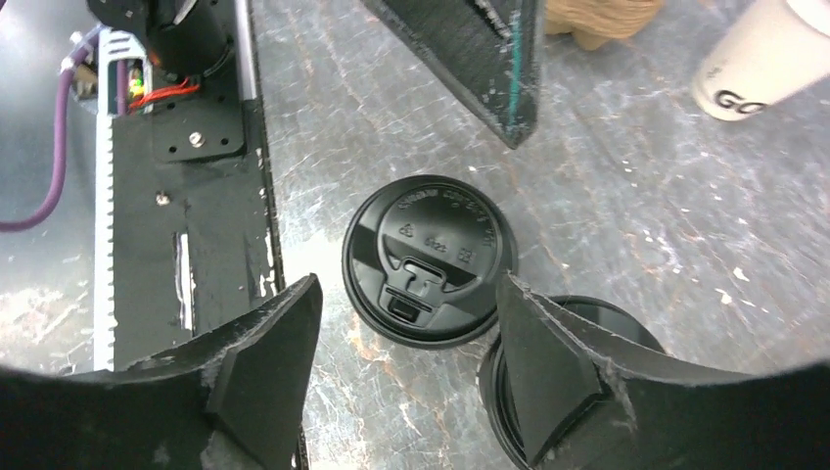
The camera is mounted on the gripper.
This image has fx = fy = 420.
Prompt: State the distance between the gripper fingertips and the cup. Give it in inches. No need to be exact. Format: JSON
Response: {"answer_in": 13}

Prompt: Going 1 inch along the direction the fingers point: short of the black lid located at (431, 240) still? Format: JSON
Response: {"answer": true}

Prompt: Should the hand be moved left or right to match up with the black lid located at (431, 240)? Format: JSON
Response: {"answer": "right"}

